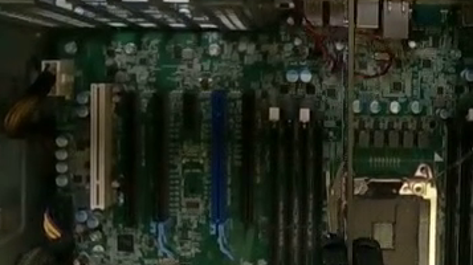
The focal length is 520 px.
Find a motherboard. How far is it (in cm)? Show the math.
Pixel: (216, 151)
Opposite edges: (55, 193), (464, 155)
Apparent span = √((464 − 55)² + (193 − 155)²) = 411 px
Real span ≈ 28.9 cm
Distance = focal length × real span ÷ apparent span = 520 × 28.9 ÷ 411 = 36.6 cm
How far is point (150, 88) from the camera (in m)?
0.36
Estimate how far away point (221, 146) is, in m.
0.36
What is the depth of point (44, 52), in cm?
35.8
